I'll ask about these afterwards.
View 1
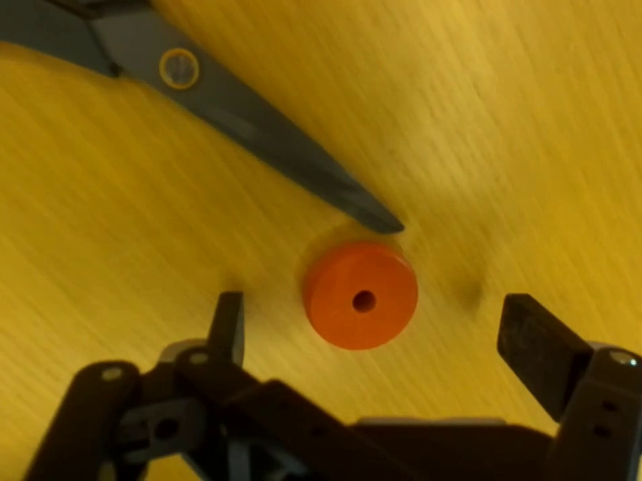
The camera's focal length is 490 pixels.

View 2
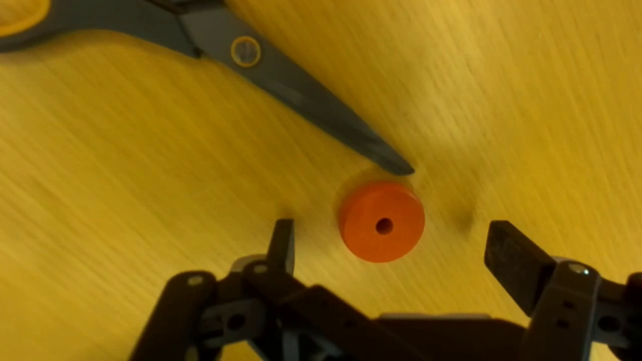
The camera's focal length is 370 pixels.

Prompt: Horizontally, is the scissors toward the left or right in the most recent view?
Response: Left

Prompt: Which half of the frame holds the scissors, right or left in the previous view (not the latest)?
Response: Left

